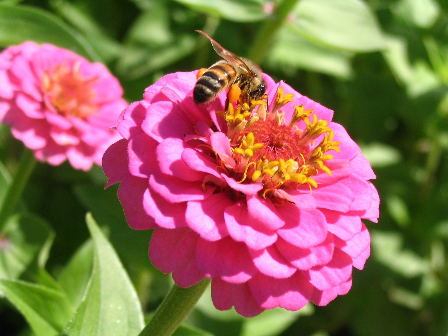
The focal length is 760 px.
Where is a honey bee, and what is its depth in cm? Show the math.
Position in the image: (229, 78)
Endpoints: (197, 74), (265, 82)
Apparent span = √((265 − 197)² + (82 − 74)²) = 68 px
Physical span ≈ 1.2 cm
Distance from the camera = focal length × physical span ÷ apparent span = 760 × 1.2 ÷ 68 = 13.4 cm
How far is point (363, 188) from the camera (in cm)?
12.2
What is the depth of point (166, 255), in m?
0.112
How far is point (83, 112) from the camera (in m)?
0.169
